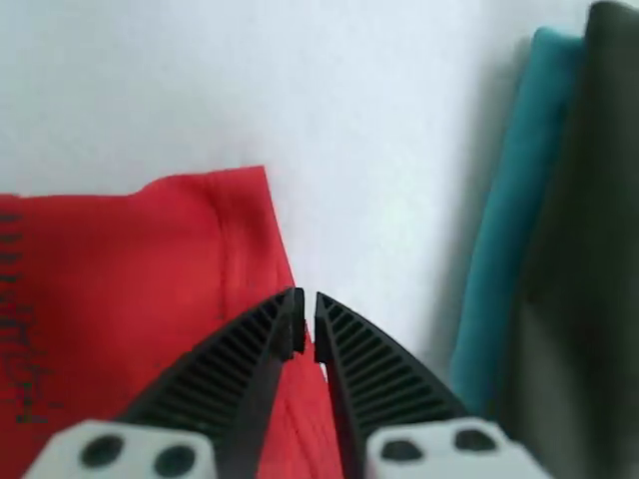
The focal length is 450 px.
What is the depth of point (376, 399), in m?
0.09
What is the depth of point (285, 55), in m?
0.14
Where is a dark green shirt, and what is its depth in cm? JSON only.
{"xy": [589, 249], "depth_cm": 11.5}
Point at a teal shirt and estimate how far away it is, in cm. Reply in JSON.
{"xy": [509, 230], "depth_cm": 13.7}
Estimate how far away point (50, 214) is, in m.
0.14
